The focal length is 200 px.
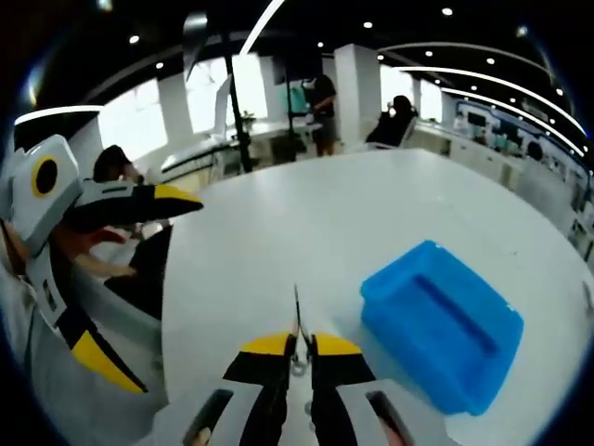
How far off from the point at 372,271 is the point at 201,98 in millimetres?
4426

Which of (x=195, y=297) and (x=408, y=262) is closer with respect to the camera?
(x=408, y=262)

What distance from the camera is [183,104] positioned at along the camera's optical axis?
110.74 inches

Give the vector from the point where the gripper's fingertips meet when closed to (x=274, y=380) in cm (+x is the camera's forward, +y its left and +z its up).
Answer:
(-6.9, 1.3, 1.1)

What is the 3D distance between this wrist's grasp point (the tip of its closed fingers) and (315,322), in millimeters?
79

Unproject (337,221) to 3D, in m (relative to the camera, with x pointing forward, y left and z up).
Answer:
(0.346, -0.067, 0.026)

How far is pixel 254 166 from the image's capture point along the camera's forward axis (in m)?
2.015

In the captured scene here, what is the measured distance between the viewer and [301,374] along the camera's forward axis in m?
0.151

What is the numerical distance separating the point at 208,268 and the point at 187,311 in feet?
0.264

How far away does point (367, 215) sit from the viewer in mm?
356

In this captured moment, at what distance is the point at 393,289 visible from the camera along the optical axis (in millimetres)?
203

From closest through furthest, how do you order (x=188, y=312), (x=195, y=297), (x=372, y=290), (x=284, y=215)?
(x=372, y=290)
(x=188, y=312)
(x=195, y=297)
(x=284, y=215)

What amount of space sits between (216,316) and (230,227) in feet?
0.641

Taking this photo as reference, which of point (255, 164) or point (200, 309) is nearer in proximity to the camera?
point (200, 309)

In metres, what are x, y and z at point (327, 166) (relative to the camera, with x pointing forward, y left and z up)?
(0.603, -0.088, 0.224)

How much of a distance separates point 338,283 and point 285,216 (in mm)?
184

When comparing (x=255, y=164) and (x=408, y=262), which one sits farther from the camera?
(x=255, y=164)

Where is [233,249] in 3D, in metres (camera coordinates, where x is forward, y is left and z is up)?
(0.308, 0.108, -0.021)

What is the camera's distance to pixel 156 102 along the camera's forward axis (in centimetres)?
250.0

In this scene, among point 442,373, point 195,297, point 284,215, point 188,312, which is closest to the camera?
point 442,373

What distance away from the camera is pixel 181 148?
331.1 centimetres

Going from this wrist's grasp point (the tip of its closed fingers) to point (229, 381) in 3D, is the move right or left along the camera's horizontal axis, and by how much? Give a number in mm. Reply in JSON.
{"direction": "left", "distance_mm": 28}

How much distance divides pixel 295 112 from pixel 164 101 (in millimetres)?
3369

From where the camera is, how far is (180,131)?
122.53 inches

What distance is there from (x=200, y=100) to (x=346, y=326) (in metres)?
4.462

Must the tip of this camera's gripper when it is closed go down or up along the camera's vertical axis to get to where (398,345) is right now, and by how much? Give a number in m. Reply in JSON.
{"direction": "down", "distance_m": 0.033}

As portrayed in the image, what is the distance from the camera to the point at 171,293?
238 mm
